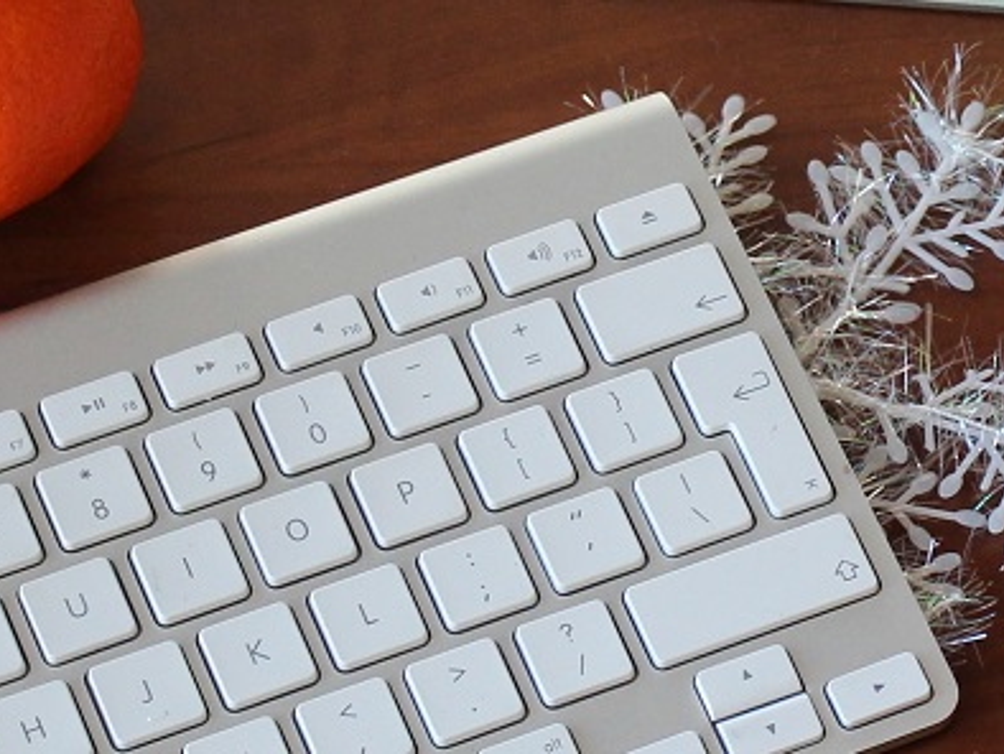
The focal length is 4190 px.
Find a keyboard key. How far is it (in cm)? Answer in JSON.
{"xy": [750, 589], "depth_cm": 68.2}
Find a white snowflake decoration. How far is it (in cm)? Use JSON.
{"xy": [893, 373], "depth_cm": 70.6}
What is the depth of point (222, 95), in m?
0.739
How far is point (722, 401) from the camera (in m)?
0.693
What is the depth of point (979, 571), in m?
0.698
